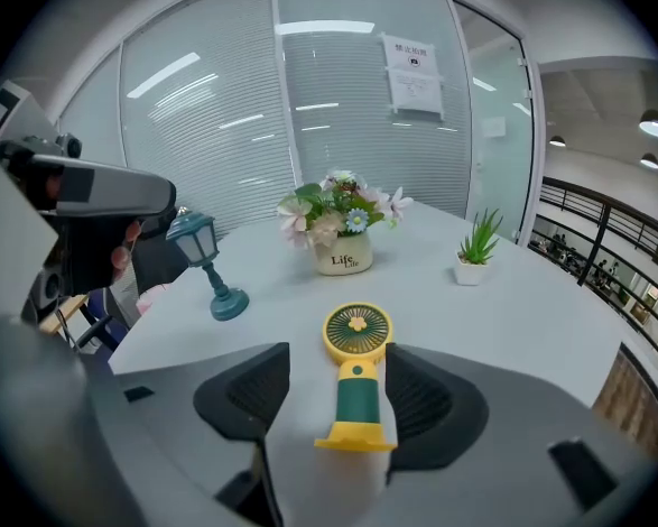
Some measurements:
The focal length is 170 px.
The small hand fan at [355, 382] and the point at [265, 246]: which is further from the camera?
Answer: The point at [265, 246]
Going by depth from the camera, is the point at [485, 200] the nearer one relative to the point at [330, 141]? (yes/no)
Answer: No
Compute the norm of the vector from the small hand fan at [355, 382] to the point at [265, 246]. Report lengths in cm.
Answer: 50.5 centimeters
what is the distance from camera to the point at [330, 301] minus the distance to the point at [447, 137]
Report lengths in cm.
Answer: -44.9 centimeters
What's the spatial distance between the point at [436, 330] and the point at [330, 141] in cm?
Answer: 89.5 centimeters
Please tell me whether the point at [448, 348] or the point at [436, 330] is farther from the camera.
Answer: The point at [436, 330]
